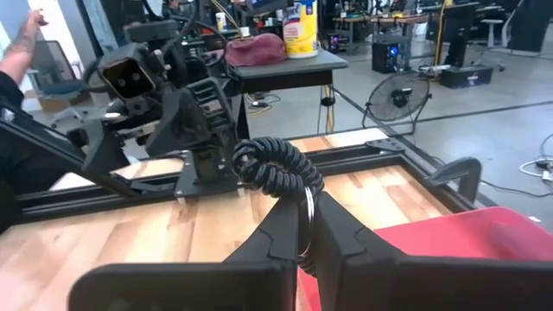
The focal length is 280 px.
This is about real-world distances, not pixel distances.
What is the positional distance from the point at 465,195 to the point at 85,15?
18.347 ft

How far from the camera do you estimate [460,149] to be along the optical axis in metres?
2.206

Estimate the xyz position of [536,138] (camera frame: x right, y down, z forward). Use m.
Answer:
(2.117, -0.153, 2.233)

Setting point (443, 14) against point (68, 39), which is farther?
point (68, 39)

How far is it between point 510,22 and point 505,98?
204.5 cm

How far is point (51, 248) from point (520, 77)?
4908 millimetres

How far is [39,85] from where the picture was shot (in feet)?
11.771

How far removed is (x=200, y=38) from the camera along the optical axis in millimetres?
3296

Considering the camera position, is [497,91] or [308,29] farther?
[497,91]

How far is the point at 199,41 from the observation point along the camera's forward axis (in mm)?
3299

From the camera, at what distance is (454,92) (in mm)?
3356

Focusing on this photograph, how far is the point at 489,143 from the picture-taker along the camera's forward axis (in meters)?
2.248

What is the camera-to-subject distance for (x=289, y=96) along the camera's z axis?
3967mm

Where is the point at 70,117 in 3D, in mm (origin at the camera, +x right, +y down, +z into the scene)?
(-2728, -533, 3712)

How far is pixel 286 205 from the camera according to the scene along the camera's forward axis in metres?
0.092

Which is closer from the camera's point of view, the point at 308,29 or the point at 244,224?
the point at 244,224

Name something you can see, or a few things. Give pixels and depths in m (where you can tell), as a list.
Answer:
- metal ring (310,215)
- black spring keychain (276,166): 0.105 m

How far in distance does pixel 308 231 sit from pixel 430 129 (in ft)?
9.481
